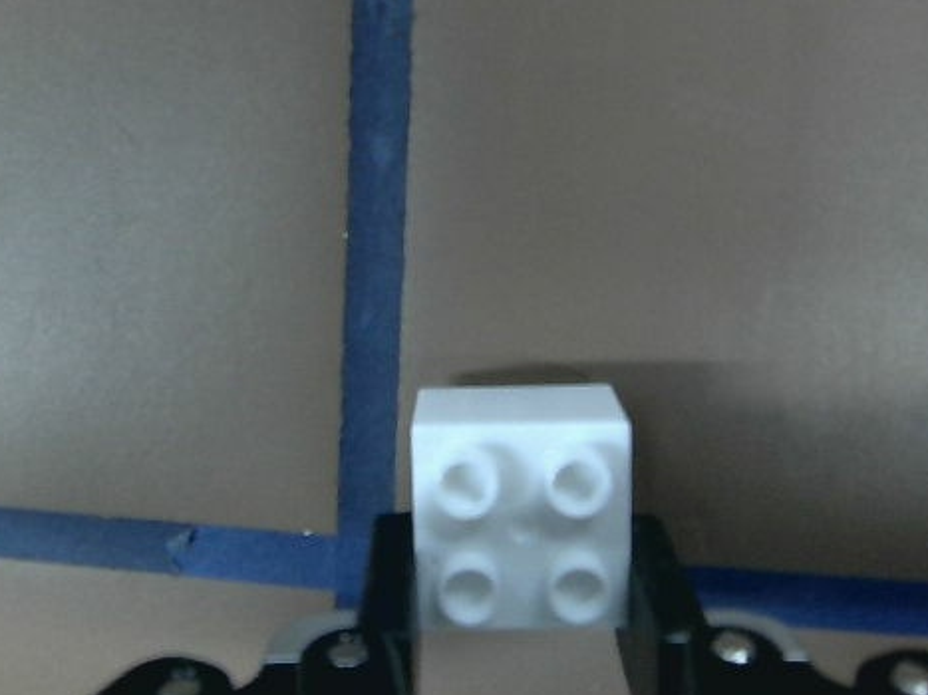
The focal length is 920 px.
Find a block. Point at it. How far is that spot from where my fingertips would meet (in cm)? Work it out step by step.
Where the fingertips would meet: pixel (525, 564), depth ≈ 16.0 cm
Block: pixel (521, 467), depth ≈ 14.0 cm
Ahead = object depth - fingertip depth = 14.0 - 16.0 = -2.0 cm
Right of the fingertips ≈ -0.2 cm
Down from the fingertips ≈ -2.2 cm
Distance = √(ahead² + right² + down²) = √((-2.0)² + (-0.2)² + (-2.2)²) = 3.0 cm
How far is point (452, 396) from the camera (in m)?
0.153
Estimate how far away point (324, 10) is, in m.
0.159
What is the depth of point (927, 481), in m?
0.158
